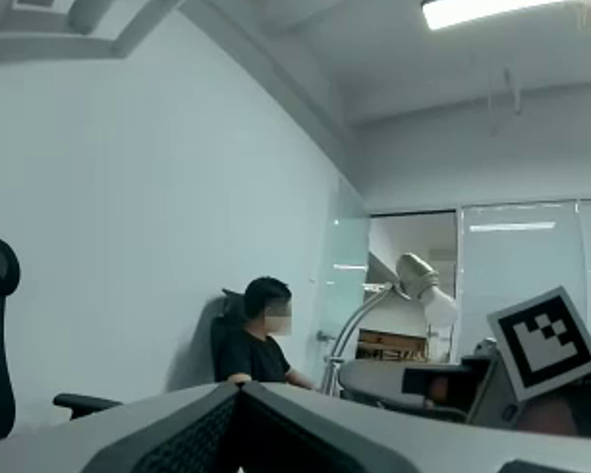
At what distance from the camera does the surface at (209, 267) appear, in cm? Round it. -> 142
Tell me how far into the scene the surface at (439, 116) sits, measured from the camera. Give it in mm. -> 3147
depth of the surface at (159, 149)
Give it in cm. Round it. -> 120
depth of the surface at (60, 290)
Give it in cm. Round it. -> 82
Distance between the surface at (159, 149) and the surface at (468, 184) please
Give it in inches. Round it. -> 111
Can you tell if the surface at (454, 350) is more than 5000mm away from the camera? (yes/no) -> no
